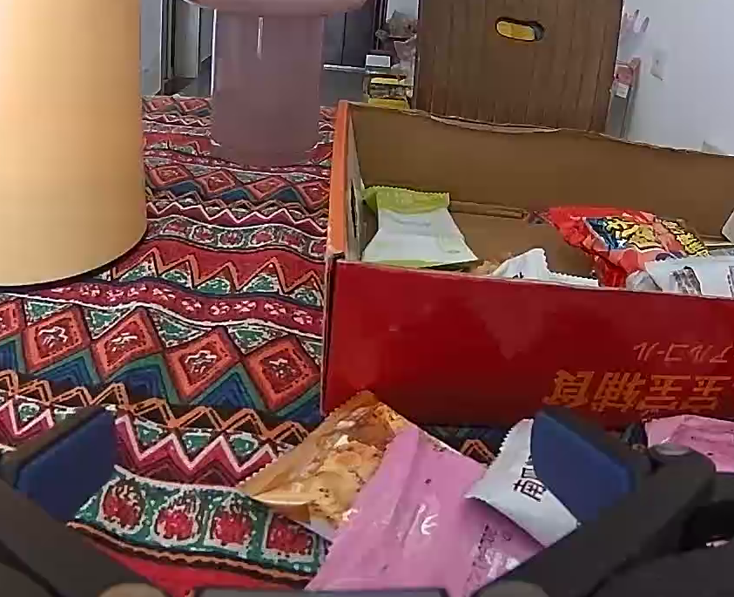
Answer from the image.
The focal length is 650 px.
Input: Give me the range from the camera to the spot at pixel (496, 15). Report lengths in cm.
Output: 111.2
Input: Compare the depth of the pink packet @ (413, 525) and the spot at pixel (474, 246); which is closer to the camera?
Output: pink packet @ (413, 525)
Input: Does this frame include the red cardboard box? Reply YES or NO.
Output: YES.
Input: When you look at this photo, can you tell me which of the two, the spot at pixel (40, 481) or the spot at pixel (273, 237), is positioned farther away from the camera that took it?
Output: spot at pixel (273, 237)
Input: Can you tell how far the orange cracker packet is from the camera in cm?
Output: 19.9
